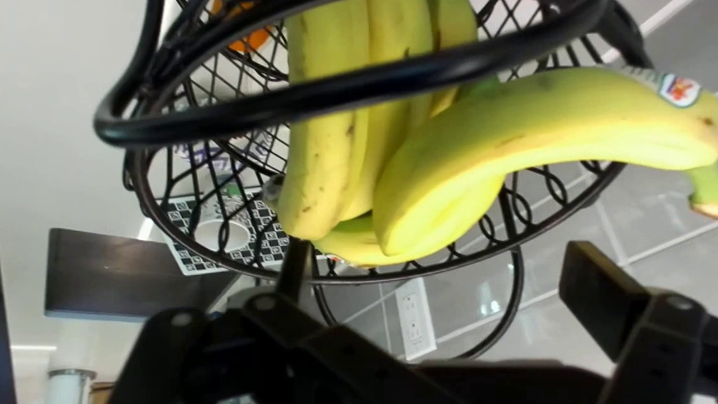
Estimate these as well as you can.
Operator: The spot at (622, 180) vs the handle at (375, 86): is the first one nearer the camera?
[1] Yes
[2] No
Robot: 2
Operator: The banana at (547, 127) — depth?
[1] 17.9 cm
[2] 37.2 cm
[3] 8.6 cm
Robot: 1
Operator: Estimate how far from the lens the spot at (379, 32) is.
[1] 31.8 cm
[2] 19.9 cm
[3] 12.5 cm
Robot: 2
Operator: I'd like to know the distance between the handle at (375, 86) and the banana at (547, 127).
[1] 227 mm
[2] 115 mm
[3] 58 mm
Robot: 2
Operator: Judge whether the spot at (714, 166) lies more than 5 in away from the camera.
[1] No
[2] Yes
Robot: 2
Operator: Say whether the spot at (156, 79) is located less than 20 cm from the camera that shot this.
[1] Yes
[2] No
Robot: 1
